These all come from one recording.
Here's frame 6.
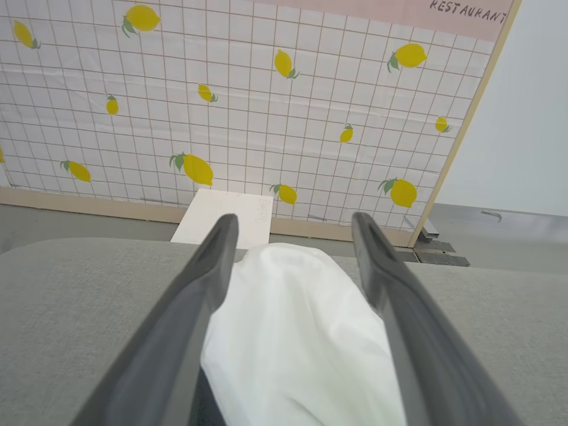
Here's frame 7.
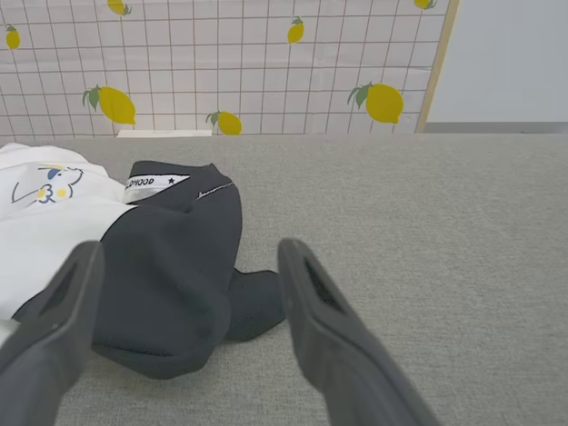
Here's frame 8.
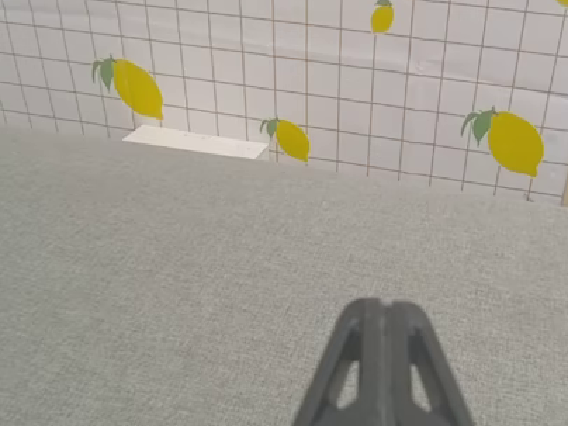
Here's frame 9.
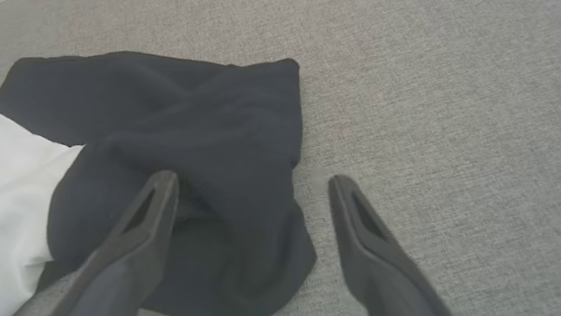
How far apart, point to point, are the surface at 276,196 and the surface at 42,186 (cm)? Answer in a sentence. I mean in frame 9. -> My estimate is 12.0 cm.
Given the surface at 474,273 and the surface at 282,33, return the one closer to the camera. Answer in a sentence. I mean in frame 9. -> The surface at 474,273 is closer.
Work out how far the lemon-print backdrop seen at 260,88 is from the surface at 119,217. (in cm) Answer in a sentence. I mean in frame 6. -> It comes to 58.5 cm.
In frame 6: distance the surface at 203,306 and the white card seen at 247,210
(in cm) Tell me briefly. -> About 70.4 cm, straight-line.
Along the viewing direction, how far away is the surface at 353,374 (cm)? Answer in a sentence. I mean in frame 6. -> It's roughly 19.0 cm from the lens.
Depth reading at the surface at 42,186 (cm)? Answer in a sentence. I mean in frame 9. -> The camera is 18.3 cm from the surface at 42,186.
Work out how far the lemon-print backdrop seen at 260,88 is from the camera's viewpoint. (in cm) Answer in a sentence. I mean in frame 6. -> That's 66.7 cm.
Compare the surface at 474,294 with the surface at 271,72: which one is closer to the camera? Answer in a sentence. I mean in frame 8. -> That's the surface at 474,294.
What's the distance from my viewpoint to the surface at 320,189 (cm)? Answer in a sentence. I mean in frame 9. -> It's about 18.4 cm away.
